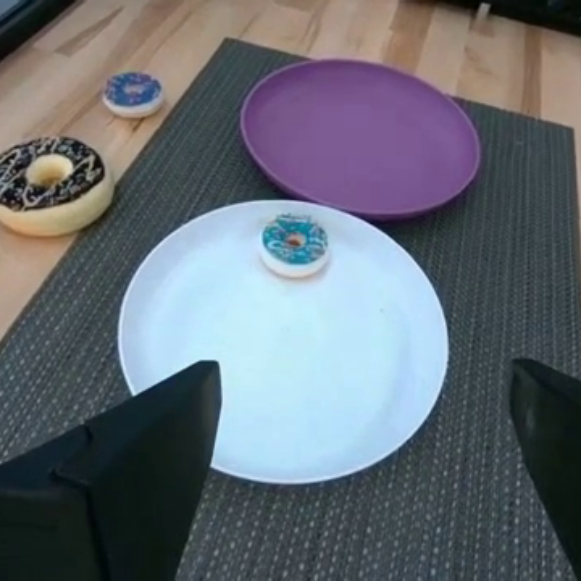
The distance from the camera to the white plate is 331 mm.
From the white plate at (326, 341) to the blue donut at (133, 87) it is 284 mm.
The true width of the small teal-iced donut at (294, 239) is 45 mm.
